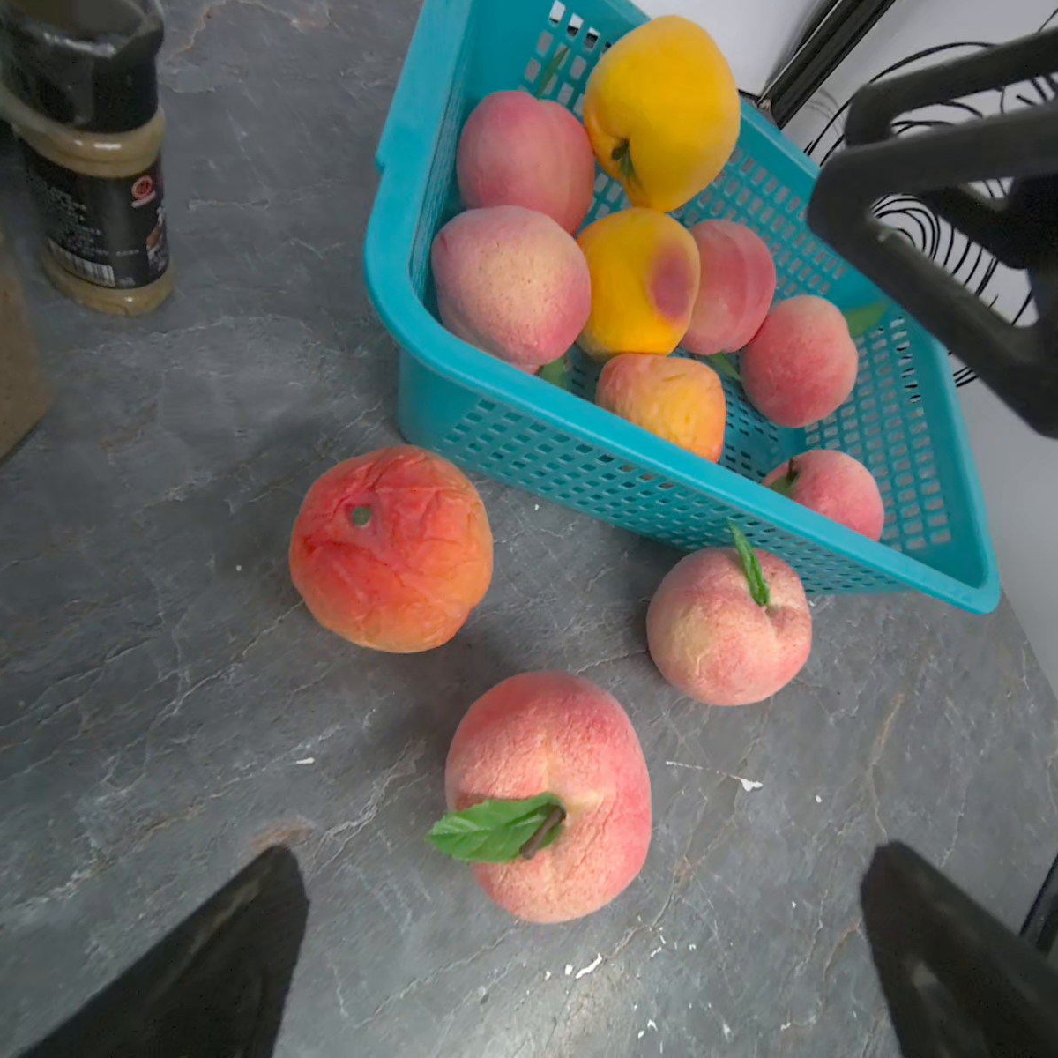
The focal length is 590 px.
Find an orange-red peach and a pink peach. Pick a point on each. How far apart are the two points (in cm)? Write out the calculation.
Orange-red peach: at (543, 736), depth ≈ 19.7 cm
Pink peach: at (801, 354), depth ≈ 38.0 cm
Offset in the image plane ≈ 23.0 cm
Depth offset = 38.0 - 19.7 = 18.3 cm
Straight-line distance = √(offset in the image plane² + depth offset²) = √(23.0² + 18.3²) = 29.4 cm
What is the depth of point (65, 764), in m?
0.181
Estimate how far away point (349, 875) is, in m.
0.211
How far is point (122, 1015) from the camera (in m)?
0.062
